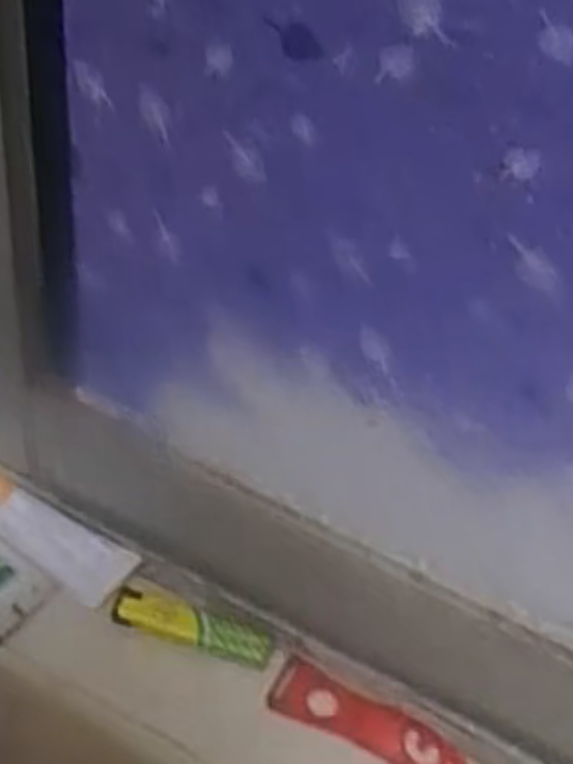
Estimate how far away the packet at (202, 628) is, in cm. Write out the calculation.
Edge pixels: (115, 599), (274, 652)
Actual size ≈ 8.1 cm
Apparent size = √((274 − 115)² + (652 − 599)²) = 168 px
Focal length ≈ 1180 px
Depth = focal length × actual size / apparent size = 1180 × 8.1 / 168 = 56.9 cm
